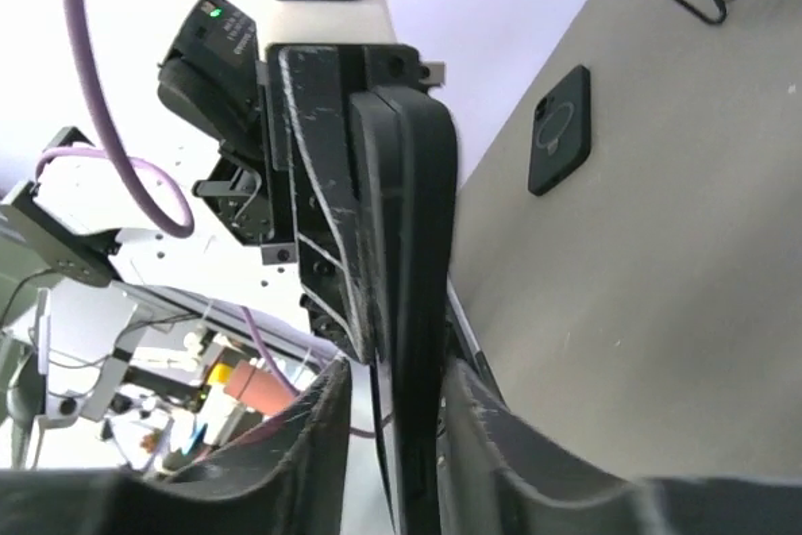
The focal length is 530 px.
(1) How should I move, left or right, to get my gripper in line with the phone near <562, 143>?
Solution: Right
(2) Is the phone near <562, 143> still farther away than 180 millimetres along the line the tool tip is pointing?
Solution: Yes
